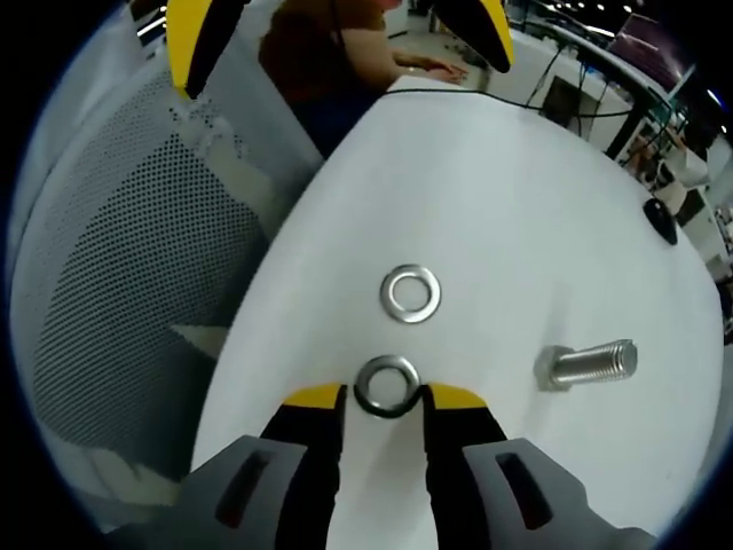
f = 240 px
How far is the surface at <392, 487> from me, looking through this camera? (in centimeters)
10.0 cm
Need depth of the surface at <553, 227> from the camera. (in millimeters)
160 mm
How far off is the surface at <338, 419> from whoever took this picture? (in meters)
0.081 m
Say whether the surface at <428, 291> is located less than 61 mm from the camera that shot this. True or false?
false
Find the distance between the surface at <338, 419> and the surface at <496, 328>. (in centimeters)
10.5 cm
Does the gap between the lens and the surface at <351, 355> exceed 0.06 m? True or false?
true
